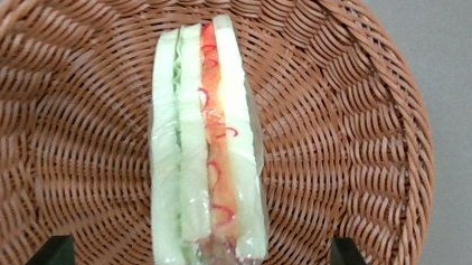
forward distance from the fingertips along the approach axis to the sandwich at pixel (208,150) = 37mm
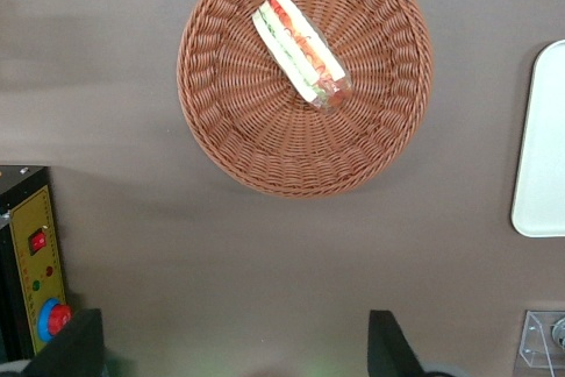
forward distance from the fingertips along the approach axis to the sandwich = 324mm
